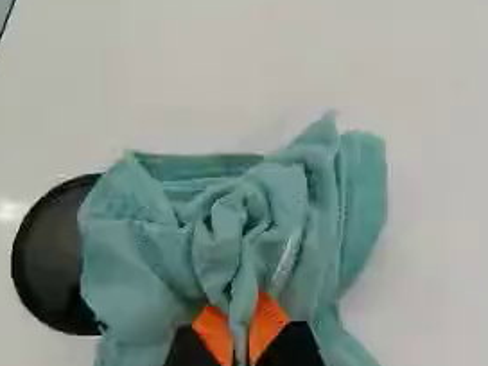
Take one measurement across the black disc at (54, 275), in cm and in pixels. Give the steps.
True size ≈ 7.8 cm
Endpoints: (54, 187), (55, 329)
Apparent size = √((55 - 54)² + (329 - 187)²) = 142 px
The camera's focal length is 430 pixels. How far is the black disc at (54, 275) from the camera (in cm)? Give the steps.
Distance from the camera = focal length · true size / apparent size = 430 · 7.8 / 142 = 23.6 cm
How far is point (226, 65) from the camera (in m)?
0.257
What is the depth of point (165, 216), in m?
0.180
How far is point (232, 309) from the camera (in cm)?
15.2
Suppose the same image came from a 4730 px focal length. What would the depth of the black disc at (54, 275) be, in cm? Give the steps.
Distance from the camera = focal length · true size / apparent size = 4730 · 7.8 / 142 = 259.8 cm
